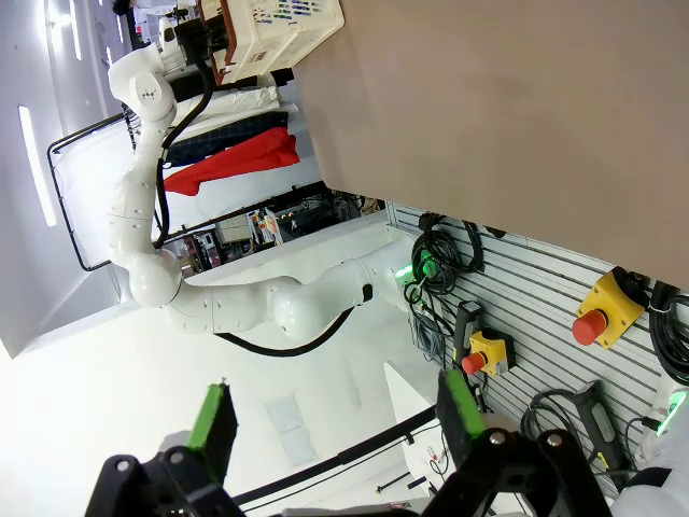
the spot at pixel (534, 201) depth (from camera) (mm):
385
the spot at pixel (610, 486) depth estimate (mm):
511
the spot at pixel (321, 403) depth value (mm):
2049
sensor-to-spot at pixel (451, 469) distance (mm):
975
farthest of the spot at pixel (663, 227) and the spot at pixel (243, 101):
spot at pixel (243, 101)
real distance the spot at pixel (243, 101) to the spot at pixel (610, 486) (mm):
1949
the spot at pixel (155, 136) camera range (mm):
757
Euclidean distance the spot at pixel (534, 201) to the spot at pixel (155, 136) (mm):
761
